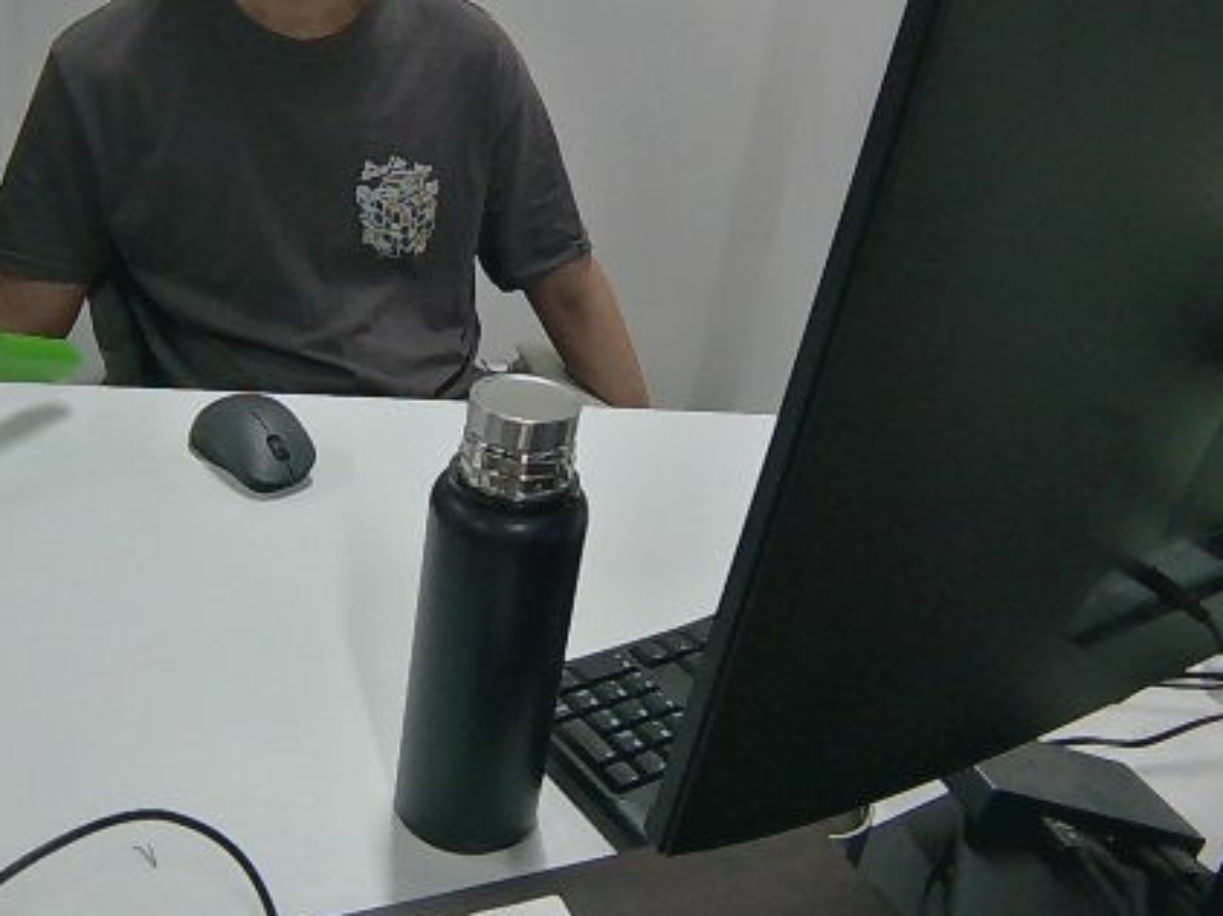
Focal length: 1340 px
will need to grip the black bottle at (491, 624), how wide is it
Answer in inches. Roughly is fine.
around 3 inches

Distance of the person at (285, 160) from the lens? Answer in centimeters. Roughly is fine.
around 123 centimeters

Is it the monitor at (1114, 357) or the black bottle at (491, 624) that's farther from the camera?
the black bottle

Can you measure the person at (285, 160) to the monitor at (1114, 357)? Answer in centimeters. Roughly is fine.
around 92 centimeters

